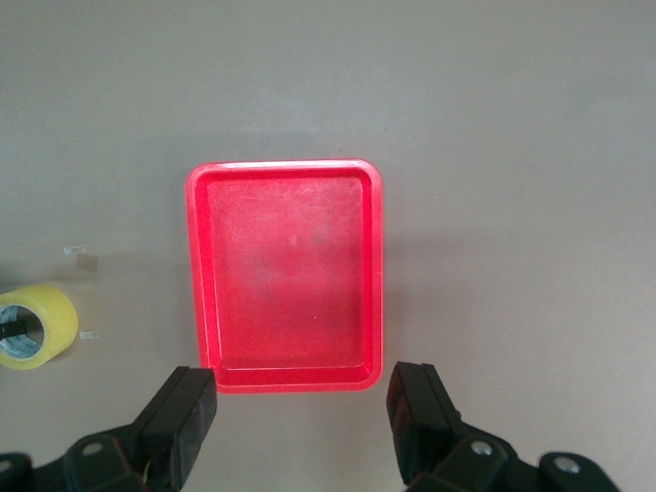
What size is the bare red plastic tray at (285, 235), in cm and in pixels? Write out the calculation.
Actual span ~ 32.9 cm
Edge pixels: (283, 162), (289, 390)
Span in the image = sqrt((289 - 283)**2 + (390 - 162)**2) = 228 px
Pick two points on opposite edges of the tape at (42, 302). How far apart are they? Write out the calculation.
Actual span ~ 11.5 cm
Edge pixels: (38, 284), (38, 365)
Span in the image = 365 - 284 = 81 px
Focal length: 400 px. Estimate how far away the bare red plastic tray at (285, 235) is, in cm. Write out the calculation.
Depth = focal length * actual span / span in the image = 400 * 32.9 / 228 = 57.7 cm
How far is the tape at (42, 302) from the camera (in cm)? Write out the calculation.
Depth = focal length * actual span / span in the image = 400 * 11.5 / 81 = 56.8 cm
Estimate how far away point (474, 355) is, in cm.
60.5
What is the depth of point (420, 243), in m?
0.57
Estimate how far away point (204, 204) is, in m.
0.55
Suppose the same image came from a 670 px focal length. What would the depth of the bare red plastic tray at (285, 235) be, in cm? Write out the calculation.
Depth = focal length * actual span / span in the image = 670 * 32.9 / 228 = 96.7 cm
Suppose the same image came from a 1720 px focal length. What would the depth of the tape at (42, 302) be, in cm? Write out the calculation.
Depth = focal length * actual span / span in the image = 1720 * 11.5 / 81 = 244.2 cm
